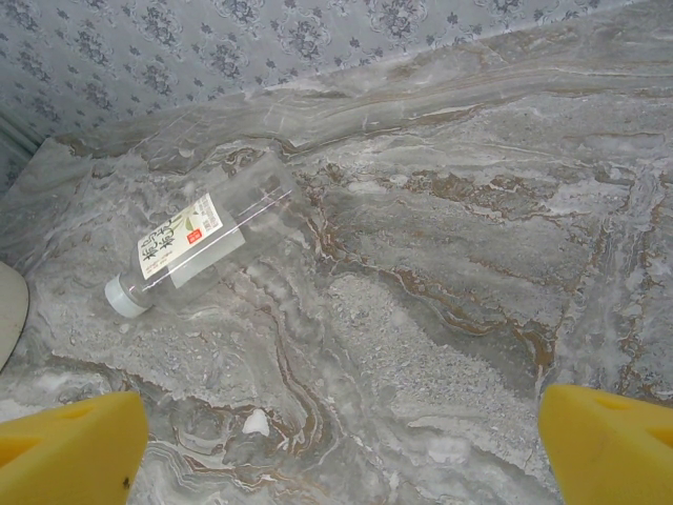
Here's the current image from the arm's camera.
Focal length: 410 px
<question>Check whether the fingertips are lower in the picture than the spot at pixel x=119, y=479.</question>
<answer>No.</answer>
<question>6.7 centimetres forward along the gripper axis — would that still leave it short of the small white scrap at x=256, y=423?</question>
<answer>yes</answer>
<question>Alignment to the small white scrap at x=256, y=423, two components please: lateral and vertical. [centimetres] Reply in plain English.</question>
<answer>Just 5.9 centimetres left and 16.4 centimetres down.</answer>
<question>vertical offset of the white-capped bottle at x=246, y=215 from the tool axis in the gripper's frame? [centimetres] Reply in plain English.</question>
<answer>Move 5.0 centimetres down.</answer>
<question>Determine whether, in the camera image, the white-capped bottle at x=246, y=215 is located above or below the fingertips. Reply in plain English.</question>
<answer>The white-capped bottle at x=246, y=215 appears above the fingertips in the camera image.</answer>
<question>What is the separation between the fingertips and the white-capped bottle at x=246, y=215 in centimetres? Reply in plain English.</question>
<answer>About 28.1 centimetres straight-line.</answer>
